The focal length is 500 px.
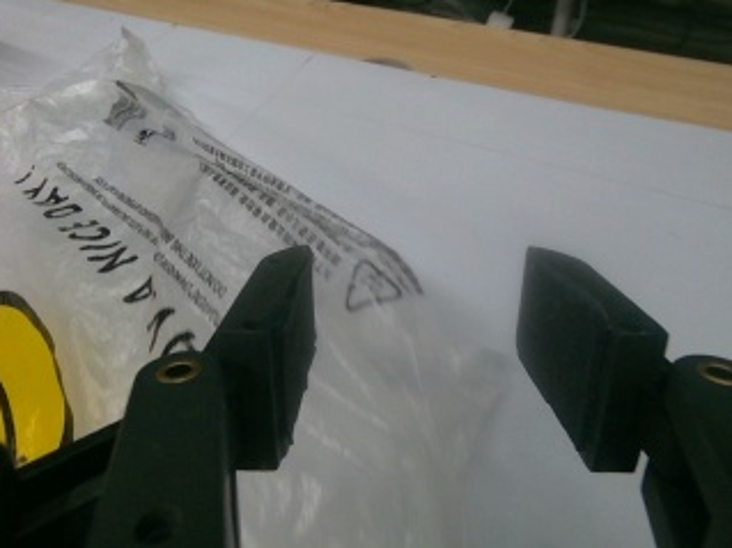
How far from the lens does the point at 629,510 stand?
140mm

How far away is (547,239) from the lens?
0.670ft

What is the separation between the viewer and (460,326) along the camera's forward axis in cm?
18.0

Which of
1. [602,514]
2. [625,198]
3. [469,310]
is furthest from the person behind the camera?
[625,198]

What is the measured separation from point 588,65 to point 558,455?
25.8 centimetres

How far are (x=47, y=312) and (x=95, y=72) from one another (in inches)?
7.73

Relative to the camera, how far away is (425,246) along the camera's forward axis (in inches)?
8.08

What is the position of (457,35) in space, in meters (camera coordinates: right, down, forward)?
(0.064, -0.166, 0.344)

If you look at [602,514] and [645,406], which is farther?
[602,514]

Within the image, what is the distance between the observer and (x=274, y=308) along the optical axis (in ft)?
0.25

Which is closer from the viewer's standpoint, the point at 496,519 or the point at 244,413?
the point at 244,413

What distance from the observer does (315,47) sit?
336 mm

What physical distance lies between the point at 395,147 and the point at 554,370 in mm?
180

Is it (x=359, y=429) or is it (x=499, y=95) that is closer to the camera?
(x=359, y=429)

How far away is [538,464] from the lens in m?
0.15

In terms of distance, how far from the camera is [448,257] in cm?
20.1

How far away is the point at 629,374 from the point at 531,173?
6.87 inches

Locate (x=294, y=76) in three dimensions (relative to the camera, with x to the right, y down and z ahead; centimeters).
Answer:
(-4.3, -11.9, 30.1)

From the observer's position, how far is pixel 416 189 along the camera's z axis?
22.8 cm

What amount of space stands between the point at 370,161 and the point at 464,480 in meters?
0.15

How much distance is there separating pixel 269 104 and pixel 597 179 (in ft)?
0.59

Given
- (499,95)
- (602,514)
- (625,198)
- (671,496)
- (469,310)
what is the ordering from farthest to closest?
(499,95), (625,198), (469,310), (602,514), (671,496)

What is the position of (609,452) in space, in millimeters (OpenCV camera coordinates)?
(37, 27, 75)
